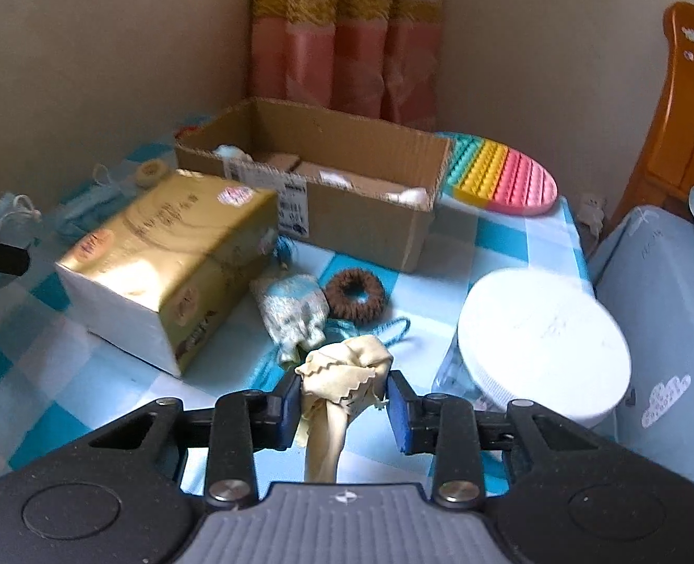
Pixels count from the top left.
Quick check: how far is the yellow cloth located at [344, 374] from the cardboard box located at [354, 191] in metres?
0.171
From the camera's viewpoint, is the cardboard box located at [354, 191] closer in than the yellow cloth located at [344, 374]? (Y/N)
N.
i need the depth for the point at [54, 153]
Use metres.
0.327
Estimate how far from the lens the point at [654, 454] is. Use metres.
0.456
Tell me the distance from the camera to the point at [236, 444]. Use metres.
0.072
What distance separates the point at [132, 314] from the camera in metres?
0.187
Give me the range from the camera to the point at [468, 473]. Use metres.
0.061
